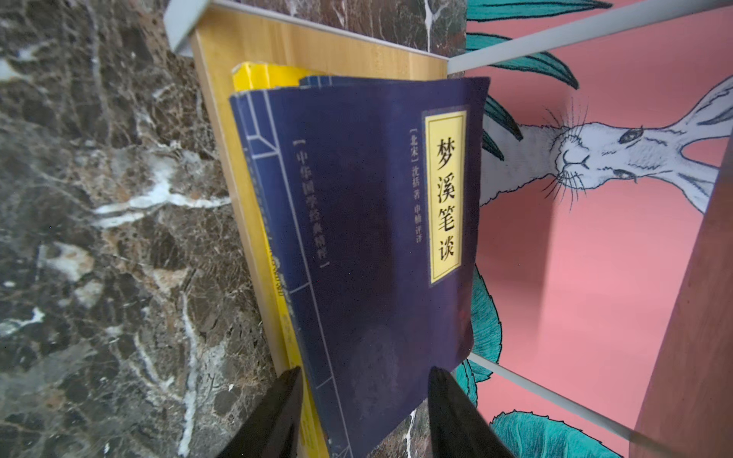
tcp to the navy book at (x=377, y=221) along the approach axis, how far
About 5.1 centimeters.
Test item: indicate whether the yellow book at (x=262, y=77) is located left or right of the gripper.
Left.
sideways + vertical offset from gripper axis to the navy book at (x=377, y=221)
0.8 centimeters to the right, 3.8 centimeters up.
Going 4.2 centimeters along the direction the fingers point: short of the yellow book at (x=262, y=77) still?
Yes.
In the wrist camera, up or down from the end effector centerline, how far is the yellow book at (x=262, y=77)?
9.5 centimeters up.
